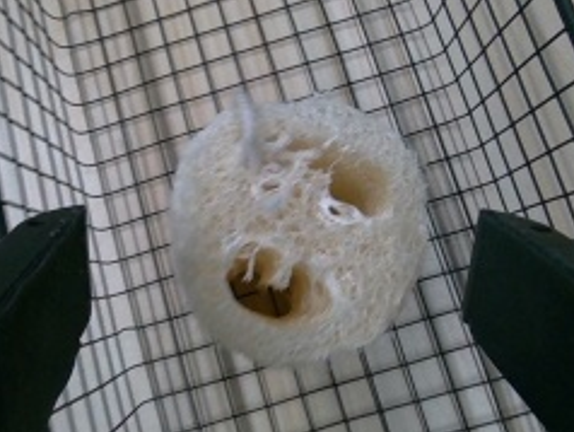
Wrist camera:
Sliding the pale loofah sponge over to the basket located at [131, 10] would move it in the image in this vertical direction: up.
Compared with the basket located at [131, 10], the pale loofah sponge is, in distance from the camera, closer.
Since the basket located at [131, 10] won't move, the pale loofah sponge must go to the left in the image to meet it.
